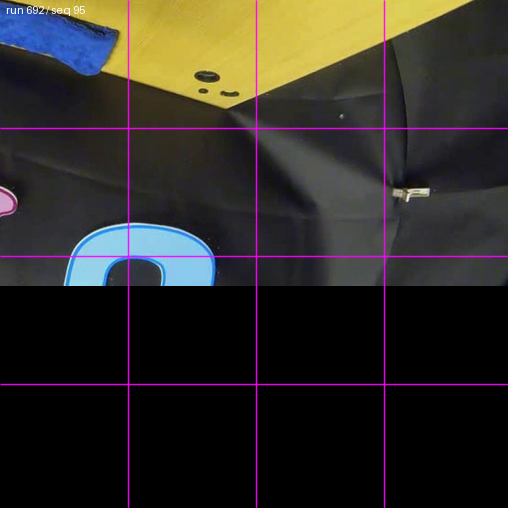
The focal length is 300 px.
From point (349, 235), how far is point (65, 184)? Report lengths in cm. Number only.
70.8
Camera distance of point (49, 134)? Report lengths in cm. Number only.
43.8
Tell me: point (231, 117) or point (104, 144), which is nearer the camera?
point (104, 144)
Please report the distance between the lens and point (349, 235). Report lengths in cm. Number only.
74.9
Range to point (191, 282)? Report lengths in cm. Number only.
51.9
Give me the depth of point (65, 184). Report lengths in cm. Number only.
43.4
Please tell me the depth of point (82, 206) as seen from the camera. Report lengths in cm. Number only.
44.5
